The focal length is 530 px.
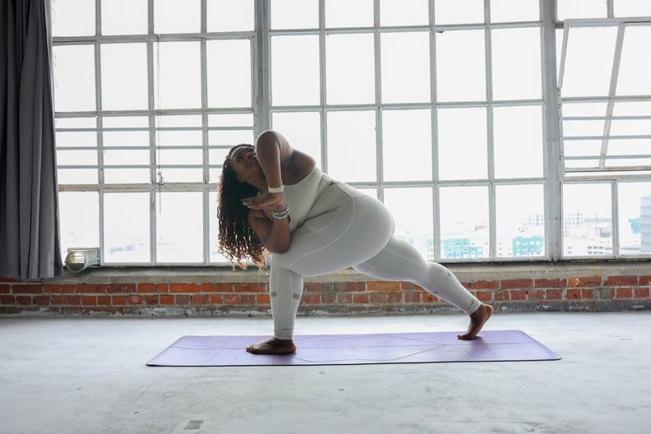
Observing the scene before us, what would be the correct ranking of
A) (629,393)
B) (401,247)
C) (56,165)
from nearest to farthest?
(629,393)
(401,247)
(56,165)

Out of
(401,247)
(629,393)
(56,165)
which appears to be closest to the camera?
(629,393)

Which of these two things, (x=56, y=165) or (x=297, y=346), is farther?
(x=56, y=165)

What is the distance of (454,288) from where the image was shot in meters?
2.79

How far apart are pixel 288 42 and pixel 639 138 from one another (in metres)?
2.70

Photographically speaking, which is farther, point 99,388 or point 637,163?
point 637,163

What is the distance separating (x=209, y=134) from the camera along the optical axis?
3982 mm

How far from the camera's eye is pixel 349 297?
12.5 ft

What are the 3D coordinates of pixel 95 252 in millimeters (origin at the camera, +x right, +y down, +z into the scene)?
(-1740, 271, 3996)

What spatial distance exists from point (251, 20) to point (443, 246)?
2230mm

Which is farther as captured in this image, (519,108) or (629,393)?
(519,108)

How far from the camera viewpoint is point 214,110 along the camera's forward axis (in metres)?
3.96

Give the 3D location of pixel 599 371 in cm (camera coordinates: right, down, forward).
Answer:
(118, 66, 226)

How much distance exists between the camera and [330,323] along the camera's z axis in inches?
139

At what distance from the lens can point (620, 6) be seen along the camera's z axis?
3.89 m

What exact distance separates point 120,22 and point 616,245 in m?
4.10

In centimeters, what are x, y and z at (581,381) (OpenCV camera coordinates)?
(103, 66, 212)

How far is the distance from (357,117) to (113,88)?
6.16ft

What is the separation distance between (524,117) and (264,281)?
90.0 inches

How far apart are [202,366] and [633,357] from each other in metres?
2.04

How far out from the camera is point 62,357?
2670 mm

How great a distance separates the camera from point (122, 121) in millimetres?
4027

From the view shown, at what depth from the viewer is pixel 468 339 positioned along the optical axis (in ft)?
9.48
